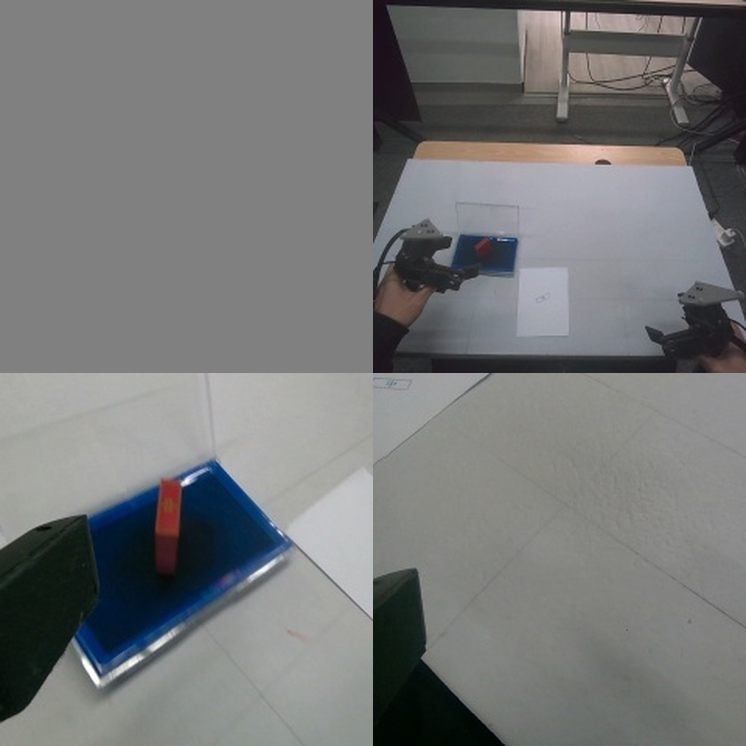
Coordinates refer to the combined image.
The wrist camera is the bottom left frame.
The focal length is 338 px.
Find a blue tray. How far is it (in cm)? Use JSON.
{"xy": [221, 540], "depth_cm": 20.7}
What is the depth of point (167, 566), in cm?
17.9
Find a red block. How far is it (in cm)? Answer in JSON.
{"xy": [168, 527], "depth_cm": 15.3}
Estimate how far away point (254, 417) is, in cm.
28.9
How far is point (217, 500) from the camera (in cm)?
22.0
